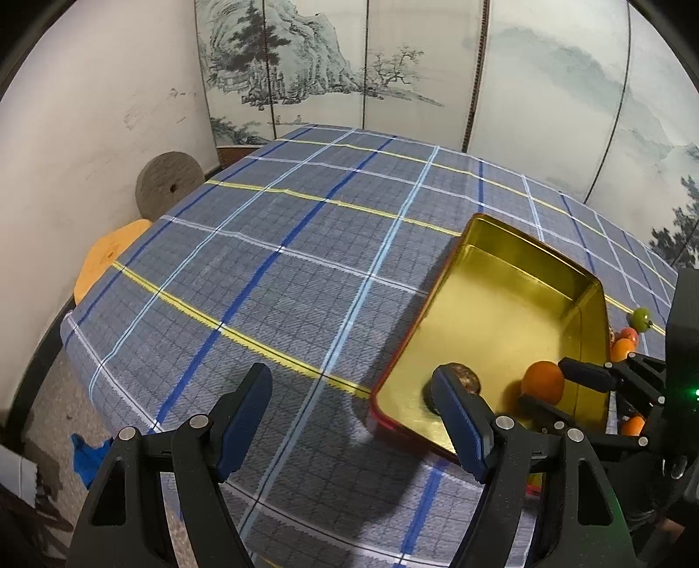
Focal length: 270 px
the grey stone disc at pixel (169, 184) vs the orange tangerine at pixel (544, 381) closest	orange tangerine
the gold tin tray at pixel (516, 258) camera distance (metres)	0.26
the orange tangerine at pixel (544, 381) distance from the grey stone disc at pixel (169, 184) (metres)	1.69
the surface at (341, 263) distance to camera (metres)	0.27
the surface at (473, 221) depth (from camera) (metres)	0.25
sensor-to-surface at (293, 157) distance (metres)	0.46
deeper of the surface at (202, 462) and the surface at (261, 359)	surface at (261, 359)
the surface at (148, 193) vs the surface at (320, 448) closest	surface at (320, 448)
